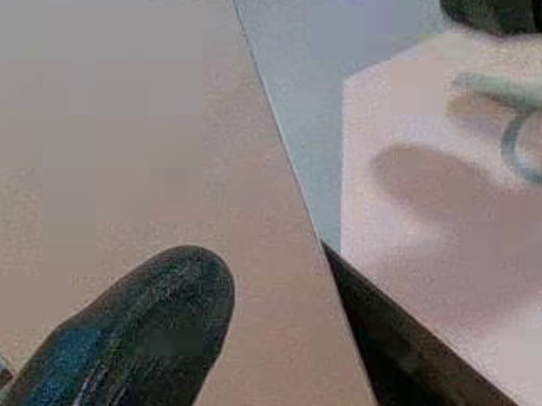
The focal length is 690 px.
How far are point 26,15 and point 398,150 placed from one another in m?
0.17

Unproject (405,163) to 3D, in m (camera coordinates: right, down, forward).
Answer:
(0.055, -0.016, 0.274)

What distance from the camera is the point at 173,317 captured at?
0.09 metres

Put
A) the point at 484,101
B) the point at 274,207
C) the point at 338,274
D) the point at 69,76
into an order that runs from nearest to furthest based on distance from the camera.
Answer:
the point at 69,76 → the point at 274,207 → the point at 338,274 → the point at 484,101

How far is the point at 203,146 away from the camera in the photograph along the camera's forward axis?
0.592 feet

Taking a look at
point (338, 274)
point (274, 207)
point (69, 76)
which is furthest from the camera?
point (338, 274)

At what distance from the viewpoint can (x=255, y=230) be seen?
0.20m

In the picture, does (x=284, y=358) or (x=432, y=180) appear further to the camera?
(x=432, y=180)

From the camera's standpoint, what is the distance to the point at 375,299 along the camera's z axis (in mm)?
226

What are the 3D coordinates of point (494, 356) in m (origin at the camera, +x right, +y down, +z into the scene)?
(0.063, 0.044, 0.185)

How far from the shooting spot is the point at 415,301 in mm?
211

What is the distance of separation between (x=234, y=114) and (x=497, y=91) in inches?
6.41

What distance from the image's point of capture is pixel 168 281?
0.294ft

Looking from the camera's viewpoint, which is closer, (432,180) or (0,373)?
(0,373)

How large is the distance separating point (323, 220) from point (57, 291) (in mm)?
109

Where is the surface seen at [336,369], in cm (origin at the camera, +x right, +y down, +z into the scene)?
(2.3, 6.0, 23.9)

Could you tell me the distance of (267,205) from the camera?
0.20 metres

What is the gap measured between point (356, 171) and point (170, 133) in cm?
12.0

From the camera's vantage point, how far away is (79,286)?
0.592ft

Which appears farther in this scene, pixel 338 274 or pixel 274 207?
pixel 338 274

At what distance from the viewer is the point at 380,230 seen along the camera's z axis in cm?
24.3

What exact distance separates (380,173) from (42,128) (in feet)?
0.48

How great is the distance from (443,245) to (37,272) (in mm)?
126
